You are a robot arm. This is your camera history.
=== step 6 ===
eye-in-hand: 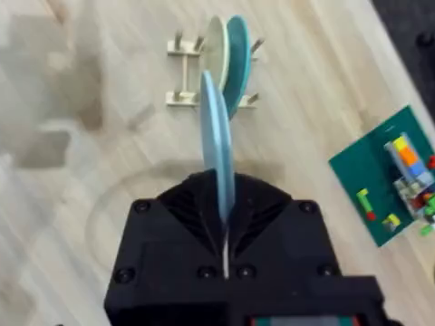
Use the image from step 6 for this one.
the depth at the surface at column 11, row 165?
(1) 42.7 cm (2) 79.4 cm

(1) 42.7 cm

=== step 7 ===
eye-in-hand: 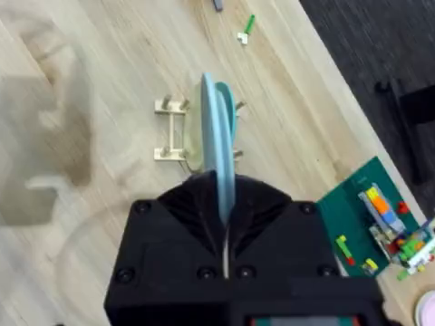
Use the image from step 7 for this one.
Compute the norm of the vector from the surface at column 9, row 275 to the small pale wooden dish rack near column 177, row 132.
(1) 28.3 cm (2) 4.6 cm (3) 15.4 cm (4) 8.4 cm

(1) 28.3 cm

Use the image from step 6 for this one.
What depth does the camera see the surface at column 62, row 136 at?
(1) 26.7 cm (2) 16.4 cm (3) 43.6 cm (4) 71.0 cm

(3) 43.6 cm

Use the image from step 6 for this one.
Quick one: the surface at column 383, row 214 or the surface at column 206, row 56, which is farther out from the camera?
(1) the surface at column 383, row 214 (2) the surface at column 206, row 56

(1) the surface at column 383, row 214

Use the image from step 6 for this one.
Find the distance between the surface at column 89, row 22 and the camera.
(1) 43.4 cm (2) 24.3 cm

(1) 43.4 cm

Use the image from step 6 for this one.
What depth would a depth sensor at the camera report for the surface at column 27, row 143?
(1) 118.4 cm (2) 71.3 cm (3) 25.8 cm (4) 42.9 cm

(4) 42.9 cm

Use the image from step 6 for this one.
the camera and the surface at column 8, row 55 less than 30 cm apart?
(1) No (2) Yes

(1) No

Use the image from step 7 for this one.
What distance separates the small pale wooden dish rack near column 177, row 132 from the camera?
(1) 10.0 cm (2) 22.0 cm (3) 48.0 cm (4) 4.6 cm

(3) 48.0 cm

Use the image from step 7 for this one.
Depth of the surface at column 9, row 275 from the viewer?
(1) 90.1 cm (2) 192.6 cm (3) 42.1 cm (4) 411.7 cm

(3) 42.1 cm

